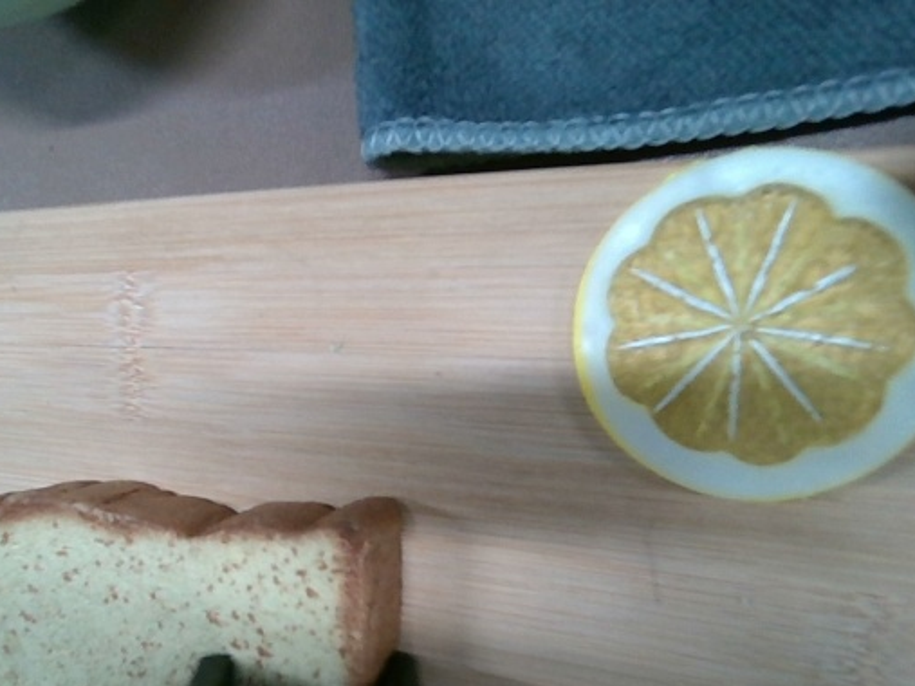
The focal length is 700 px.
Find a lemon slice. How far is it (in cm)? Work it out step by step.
Pixel: (753, 305)
Edge pixels: (750, 148), (750, 497)
Size in the image = 497 - 148 = 349 px
Physical size ≈ 5.8 cm
Depth = focal length * physical size / size in the image = 700 * 5.8 / 349 = 11.6 cm
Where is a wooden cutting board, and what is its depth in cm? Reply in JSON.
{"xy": [336, 343], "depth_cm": 15.2}
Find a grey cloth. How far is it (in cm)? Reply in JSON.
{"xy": [461, 76], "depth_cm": 13.9}
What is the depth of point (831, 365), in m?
0.113
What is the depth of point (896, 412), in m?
0.111
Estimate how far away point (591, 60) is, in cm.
13.2
